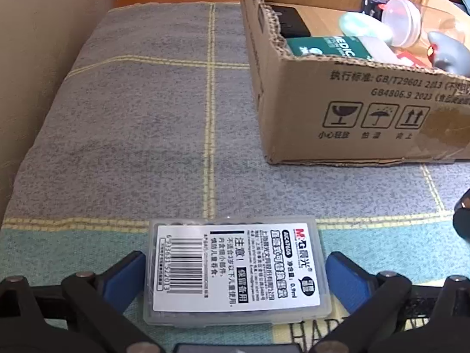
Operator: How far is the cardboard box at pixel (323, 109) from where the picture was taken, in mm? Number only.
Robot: 161
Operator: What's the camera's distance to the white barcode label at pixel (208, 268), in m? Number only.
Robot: 0.142
